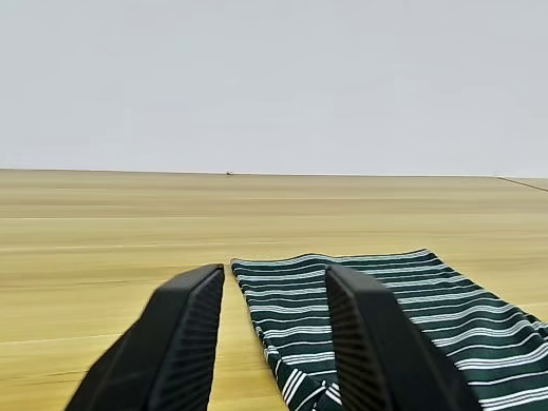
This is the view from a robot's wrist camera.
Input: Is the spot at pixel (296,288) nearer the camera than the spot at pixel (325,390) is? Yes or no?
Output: no
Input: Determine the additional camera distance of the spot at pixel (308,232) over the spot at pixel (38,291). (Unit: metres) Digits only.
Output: 0.203
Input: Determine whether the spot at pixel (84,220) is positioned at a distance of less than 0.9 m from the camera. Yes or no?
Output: yes
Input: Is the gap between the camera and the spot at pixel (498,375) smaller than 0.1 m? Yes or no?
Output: no
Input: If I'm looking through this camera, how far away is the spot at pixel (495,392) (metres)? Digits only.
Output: 0.228
